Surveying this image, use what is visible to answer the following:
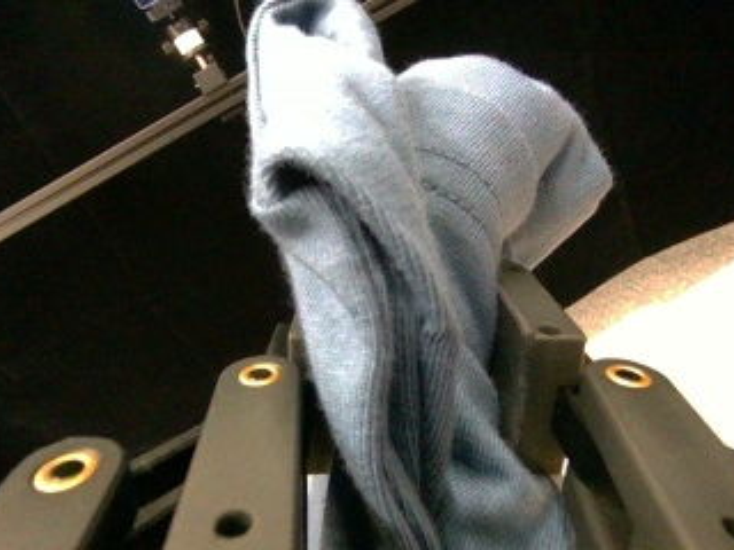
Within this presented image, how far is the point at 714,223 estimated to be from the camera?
124.4cm

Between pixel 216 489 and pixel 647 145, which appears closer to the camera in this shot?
pixel 216 489

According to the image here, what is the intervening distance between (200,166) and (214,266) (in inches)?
8.13

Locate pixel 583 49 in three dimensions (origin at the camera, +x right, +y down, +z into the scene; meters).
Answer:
(0.452, -0.472, 1.038)

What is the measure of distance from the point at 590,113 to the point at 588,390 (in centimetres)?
117.4

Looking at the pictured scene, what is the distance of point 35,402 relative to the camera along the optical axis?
3.594 feet

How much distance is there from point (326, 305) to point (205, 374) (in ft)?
3.69

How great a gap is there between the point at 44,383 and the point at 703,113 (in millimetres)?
1580

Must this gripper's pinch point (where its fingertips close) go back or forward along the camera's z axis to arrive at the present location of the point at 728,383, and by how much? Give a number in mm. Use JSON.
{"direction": "forward", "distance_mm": 152}

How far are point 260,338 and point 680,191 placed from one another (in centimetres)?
104.6

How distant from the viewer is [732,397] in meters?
0.27

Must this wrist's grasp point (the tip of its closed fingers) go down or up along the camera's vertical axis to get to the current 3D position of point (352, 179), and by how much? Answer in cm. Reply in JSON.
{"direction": "up", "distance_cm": 1.9}

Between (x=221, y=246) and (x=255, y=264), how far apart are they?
0.08 metres

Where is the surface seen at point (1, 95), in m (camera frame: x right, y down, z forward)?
(-0.618, -0.305, 0.831)

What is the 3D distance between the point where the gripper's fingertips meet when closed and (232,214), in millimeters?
909

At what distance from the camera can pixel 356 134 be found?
0.228 feet

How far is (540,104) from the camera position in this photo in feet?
0.30

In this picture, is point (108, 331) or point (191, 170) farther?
point (108, 331)

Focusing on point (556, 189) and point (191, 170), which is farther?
point (191, 170)

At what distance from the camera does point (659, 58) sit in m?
1.06

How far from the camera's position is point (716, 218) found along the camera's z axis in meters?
1.24

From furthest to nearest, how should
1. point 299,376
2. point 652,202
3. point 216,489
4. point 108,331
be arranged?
point 652,202 → point 108,331 → point 299,376 → point 216,489

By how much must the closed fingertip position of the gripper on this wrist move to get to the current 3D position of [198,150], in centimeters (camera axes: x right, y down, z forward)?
(-31.7, -23.6, 79.7)

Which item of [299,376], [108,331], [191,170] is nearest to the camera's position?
[299,376]

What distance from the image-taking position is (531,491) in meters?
0.08

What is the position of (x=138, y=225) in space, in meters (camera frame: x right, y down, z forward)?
(-0.440, -0.095, 0.956)

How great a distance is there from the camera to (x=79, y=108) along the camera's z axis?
2.799 ft
